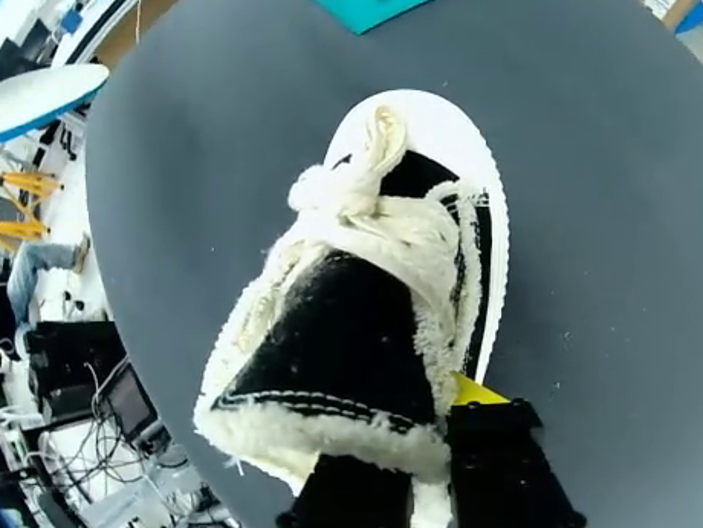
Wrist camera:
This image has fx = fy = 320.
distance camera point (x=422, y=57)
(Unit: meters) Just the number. 0.216
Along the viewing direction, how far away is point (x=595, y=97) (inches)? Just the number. 7.0
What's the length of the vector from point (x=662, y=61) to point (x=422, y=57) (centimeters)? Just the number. 25.9
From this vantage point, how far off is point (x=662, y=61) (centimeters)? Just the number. 15.6
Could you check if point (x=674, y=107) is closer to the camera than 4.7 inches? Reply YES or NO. NO
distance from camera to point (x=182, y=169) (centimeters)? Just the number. 26.6
